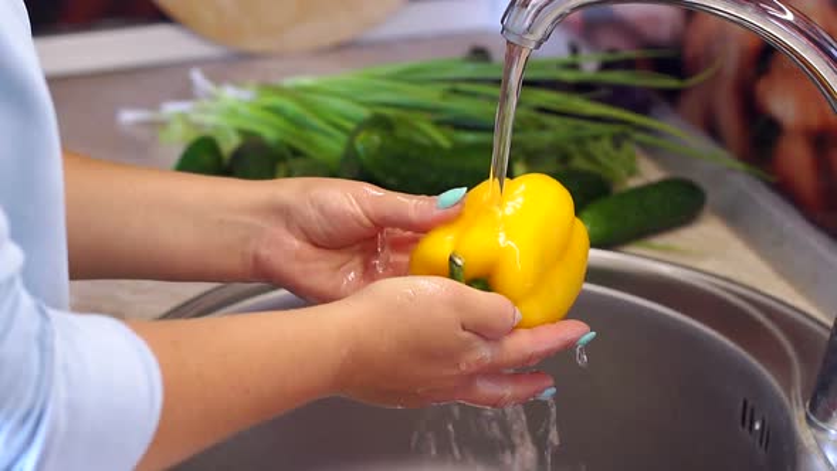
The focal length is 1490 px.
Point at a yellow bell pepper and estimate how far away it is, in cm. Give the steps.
Position in the image: (514, 247)
Edges: (424, 236), (586, 257)
Size in pixels = sqrt((586 - 424)^2 + (257 - 236)^2) = 163 px
Physical size: about 8.9 cm
Distance from the camera = focal length * physical size / size in pixels = 1490 * 8.9 / 163 = 81.4 cm
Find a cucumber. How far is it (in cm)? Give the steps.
Position in the image: (412, 161)
Edges: (345, 151), (487, 170)
Size in pixels = sqrt((487 - 345)^2 + (170 - 151)^2) = 143 px
Physical size: about 10.2 cm
Distance from the camera = focal length * physical size / size in pixels = 1490 * 10.2 / 143 = 106.3 cm
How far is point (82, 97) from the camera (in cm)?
130.6
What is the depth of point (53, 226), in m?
0.733
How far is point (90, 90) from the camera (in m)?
1.322
